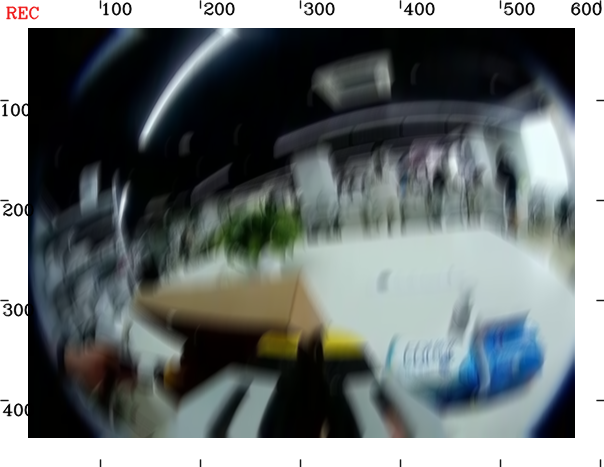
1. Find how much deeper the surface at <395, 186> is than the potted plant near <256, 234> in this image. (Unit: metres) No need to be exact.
1.8 meters
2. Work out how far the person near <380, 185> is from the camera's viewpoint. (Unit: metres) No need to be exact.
2.5 meters
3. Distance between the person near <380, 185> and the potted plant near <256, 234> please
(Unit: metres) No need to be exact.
2.4 meters
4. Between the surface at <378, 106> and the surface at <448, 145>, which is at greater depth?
the surface at <448, 145>
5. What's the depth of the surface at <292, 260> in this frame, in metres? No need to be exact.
0.9 meters
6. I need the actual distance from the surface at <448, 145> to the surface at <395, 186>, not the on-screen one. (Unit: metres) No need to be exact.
4.7 meters
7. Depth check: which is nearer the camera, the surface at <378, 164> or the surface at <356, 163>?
the surface at <378, 164>
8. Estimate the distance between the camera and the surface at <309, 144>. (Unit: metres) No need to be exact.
4.7 meters
